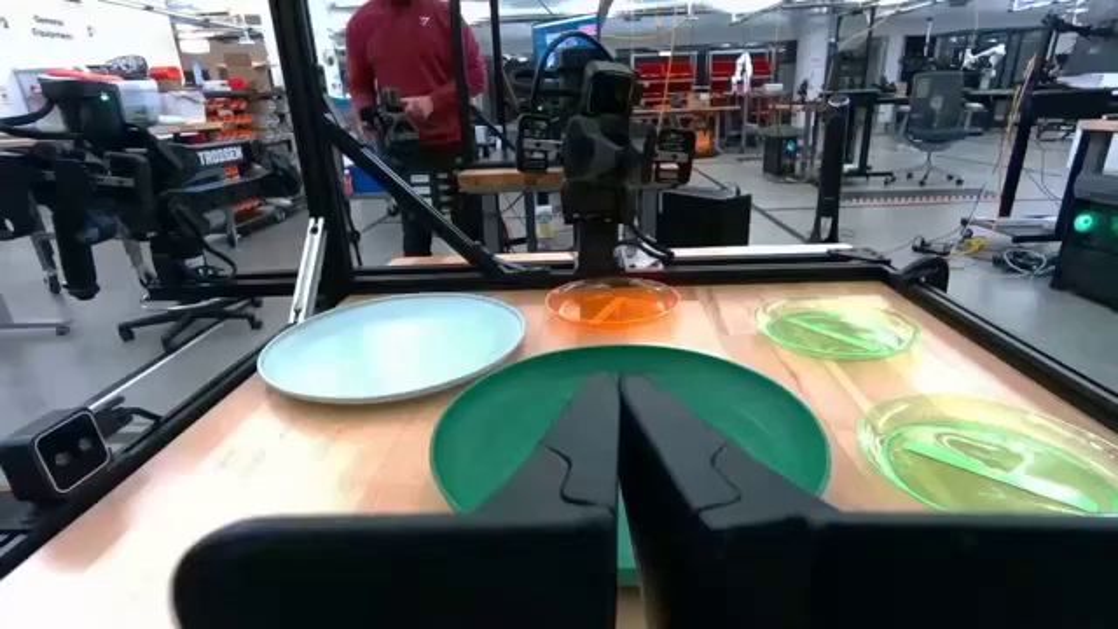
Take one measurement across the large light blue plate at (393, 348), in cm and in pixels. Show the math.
Physical size ≈ 26.2 cm
Opposite edges: (260, 375), (523, 322)
Size in the image = √((523 - 260)² + (375 - 322)²) = 268 px
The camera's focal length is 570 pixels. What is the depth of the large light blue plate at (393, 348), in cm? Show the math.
Distance = focal length · physical size / size in the image = 570 · 26.2 / 268 = 55.7 cm
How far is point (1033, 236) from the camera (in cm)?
321.8
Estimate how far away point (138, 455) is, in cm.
41.6
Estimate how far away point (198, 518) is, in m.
0.362
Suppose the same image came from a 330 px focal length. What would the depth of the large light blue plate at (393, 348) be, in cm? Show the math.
Distance = focal length · physical size / size in the image = 330 · 26.2 / 268 = 32.3 cm
